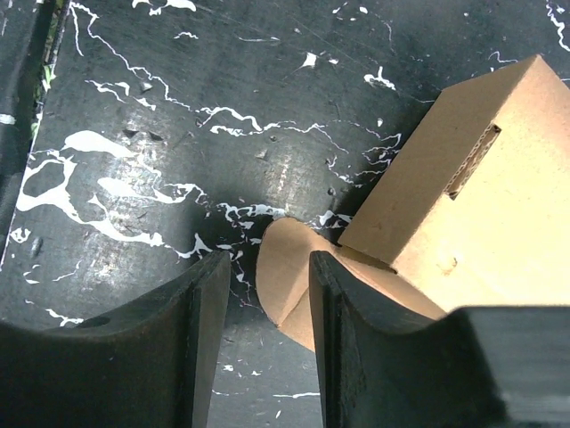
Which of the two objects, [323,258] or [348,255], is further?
[348,255]

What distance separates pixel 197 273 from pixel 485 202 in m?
0.10

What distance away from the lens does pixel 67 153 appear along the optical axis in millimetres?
141

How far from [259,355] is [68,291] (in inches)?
3.53

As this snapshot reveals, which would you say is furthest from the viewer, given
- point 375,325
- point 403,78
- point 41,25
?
point 403,78

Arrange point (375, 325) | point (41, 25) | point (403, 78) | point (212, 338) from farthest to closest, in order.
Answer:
point (403, 78) > point (41, 25) > point (212, 338) > point (375, 325)

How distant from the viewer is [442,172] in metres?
0.12

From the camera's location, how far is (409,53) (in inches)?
6.46

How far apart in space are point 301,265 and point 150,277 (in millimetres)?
67

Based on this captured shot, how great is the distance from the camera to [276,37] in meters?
0.15

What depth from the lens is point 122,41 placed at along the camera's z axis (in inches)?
5.52

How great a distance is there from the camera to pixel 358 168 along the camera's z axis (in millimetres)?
166

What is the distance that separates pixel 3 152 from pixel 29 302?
6.3 cm

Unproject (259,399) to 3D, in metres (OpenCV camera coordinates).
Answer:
(-0.013, 0.089, 0.171)

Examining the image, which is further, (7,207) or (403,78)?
(403,78)

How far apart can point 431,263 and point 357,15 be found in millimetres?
115

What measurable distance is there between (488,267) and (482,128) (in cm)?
4.8

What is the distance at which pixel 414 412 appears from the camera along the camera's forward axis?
46 mm

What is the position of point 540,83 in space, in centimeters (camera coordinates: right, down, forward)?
(8.8, -4.6, 12.0)

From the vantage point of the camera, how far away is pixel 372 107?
0.16 m

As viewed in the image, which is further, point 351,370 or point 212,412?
point 212,412

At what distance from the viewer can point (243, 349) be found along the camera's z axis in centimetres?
16.6

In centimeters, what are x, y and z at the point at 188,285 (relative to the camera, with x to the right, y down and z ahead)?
(-2.7, 1.9, 9.7)
